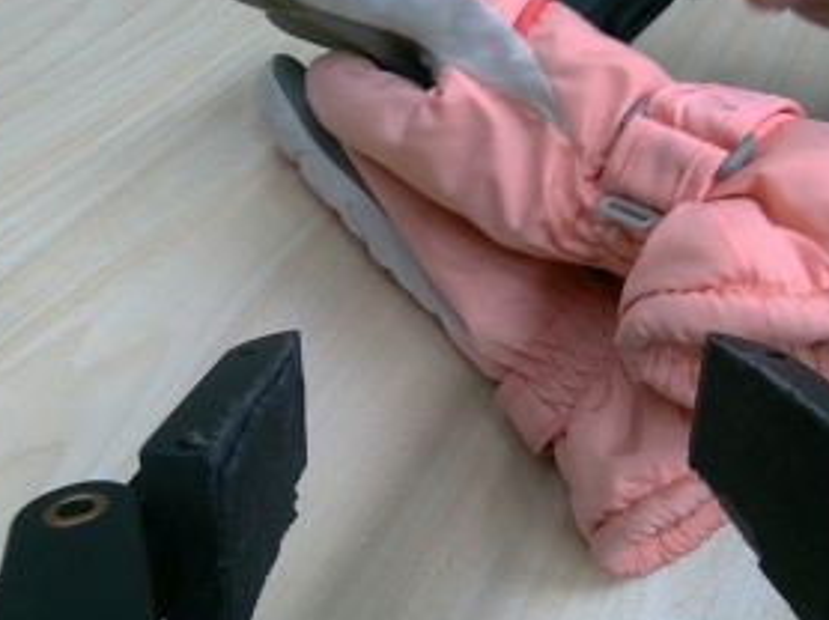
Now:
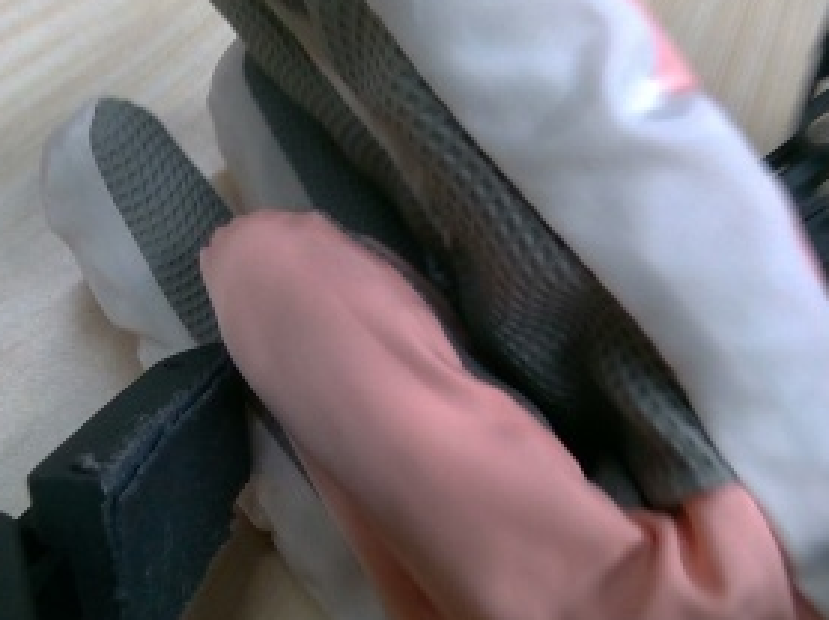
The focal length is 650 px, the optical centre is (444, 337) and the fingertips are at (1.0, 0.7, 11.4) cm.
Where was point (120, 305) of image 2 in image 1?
[289, 142]
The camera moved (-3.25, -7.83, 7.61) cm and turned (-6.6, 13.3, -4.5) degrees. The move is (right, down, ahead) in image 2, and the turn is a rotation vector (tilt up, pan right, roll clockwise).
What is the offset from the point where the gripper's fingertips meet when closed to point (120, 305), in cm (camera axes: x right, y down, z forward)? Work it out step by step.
Same point in image 1: (289, 142)
Lens distortion: small
With the camera's turn undone = (289, 142) rotated by (6.6, -13.3, 4.5) degrees = (127, 15)
Disparity in y = 15 - 305 = -290 px
Pixels from centre = 15 - 337 = -322 px
Depth = (focal length * move down - pixels from centre * move ahead) / disparity = (650 * (-7.83) - (-322) * 7.61) / (-290) = (-5089.5 - (-2450.42)) / (-290) = -2639.08 / (-290) = 9.1 cm
Right of the camera = (x - centre x) * depth / focal length = (120 - 444) * 9.1 / 650 = -4.5 cm
Down from the camera = (y - centre y) * depth / focal length = (305 - 337) * 9.1 / 650 = -0.4 cm
From the fingertips = (right, down, depth) - fingertips = (-4.5, -0.4, 9.1) - (1.0, 0.7, 11.4) = (-5.5, -1.1, -2.3) cm
Would closing now pinch that exact spot? no
